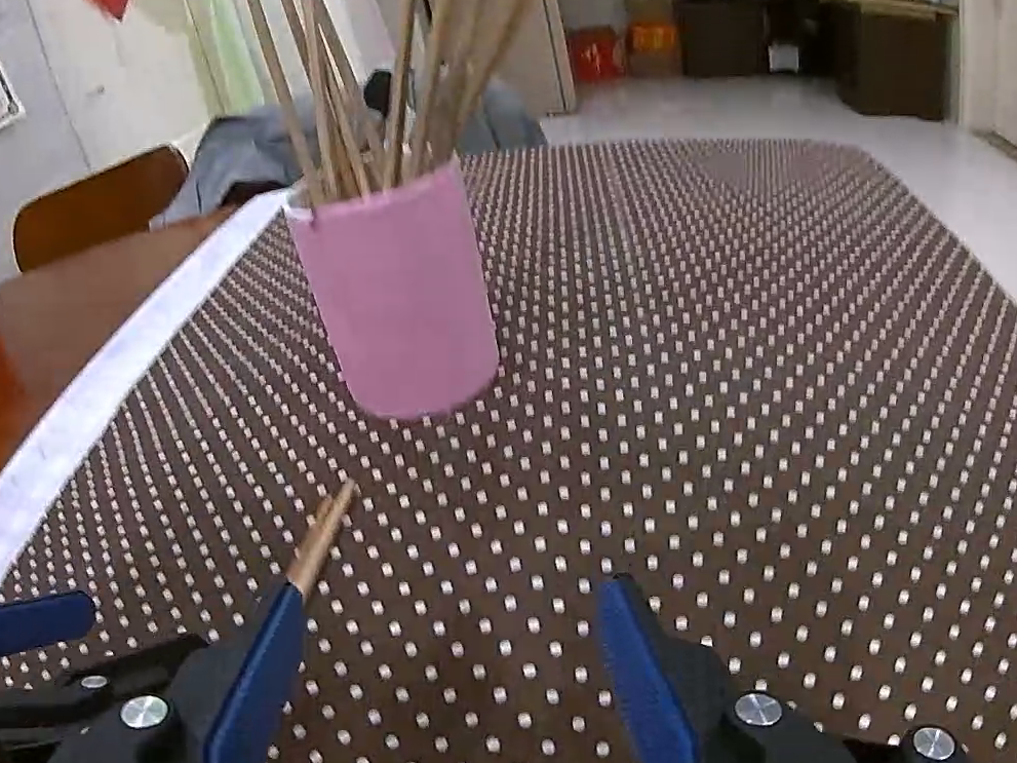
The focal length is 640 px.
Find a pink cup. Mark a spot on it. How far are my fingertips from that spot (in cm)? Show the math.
Where the fingertips would meet: pixel (451, 609), depth ≈ 12.9 cm
Pink cup: pixel (394, 264), depth ≈ 24.4 cm
Forward = object depth - fingertip depth = 24.4 - 12.9 = 11.5 cm
Right of the fingertips ≈ -2.1 cm
Down from the fingertips ≈ -10.3 cm
Distance = sqrt(forward^2 + right^2 + down^2) = sqrt(11.5^2 + (-2.1)^2 + (-10.3)^2) = 15.6 cm
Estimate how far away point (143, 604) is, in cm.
24.2
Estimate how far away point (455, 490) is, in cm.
25.8
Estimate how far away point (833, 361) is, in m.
0.258
